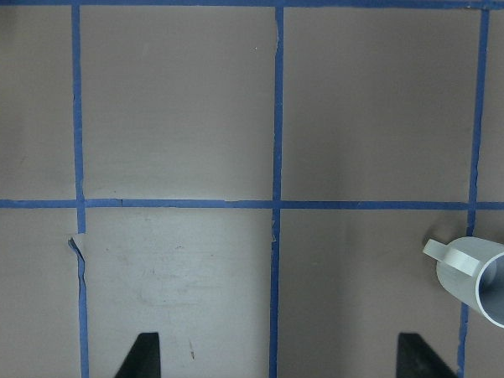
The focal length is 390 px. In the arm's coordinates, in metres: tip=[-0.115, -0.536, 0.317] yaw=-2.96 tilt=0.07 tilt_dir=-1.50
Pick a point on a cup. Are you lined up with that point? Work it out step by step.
Cup: at (473, 264)
Spot straight below the gripper: (255, 237)
Offset right in the image ≈ 0.220 m
Offset up in the image ≈ -0.021 m
Image right, in the arm's axes = (cos(yaw), sin(yaw)) = (cos(-2.96), sin(-2.96)) = (-0.984, -0.181)
Image up, in the arm's axes = (-sin(yaw), cos(yaw)) = (0.181, -0.984)
Move = offset right × image right + offset up × image up = 0.220 × (-0.984, -0.181) + (-0.021) × (0.181, -0.984) = (-0.220, -0.019) m
Target = tip + move = (-0.115, -0.536) + (-0.220, -0.019) = (-0.335, -0.555) m
Length of the move = √((-0.220)² + (-0.019)²) = 0.221 m
Lined up (within 0.02 m)? 0.221 ≥ 0.02, so no
